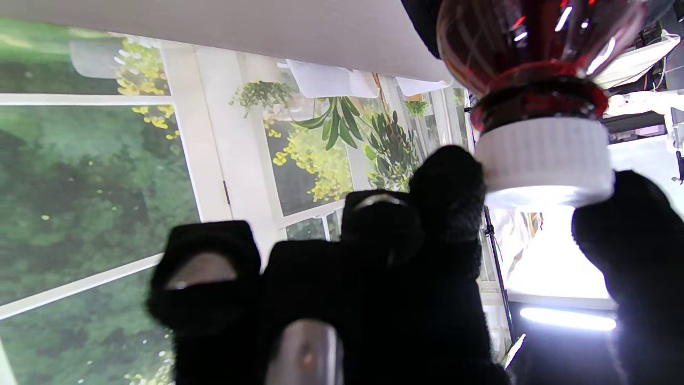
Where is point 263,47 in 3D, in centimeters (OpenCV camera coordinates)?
(-14.4, -23.8, 48.5)

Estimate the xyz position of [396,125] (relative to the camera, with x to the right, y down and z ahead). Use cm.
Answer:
(14.0, -19.3, 87.2)

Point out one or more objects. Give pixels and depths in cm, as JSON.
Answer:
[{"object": "white ribbed cap", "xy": [542, 160], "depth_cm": 9.6}]

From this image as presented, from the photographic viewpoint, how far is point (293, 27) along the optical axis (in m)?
0.44

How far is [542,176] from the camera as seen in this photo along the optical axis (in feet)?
0.31

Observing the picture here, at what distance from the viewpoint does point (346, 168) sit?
2.177 ft

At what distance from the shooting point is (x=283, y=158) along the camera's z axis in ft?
1.77

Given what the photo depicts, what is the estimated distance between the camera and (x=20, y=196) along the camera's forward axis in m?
0.30

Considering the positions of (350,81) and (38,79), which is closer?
(38,79)

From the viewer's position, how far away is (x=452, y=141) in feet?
4.02

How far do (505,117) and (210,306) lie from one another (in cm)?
11.3

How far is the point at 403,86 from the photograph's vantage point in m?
0.97

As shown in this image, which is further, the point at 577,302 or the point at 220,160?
the point at 577,302

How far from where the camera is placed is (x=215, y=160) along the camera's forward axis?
445 mm

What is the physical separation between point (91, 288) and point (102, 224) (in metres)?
0.07

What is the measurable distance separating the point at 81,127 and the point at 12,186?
88 mm

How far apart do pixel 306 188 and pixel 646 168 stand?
11.111 feet

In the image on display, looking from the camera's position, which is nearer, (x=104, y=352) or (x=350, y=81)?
(x=104, y=352)
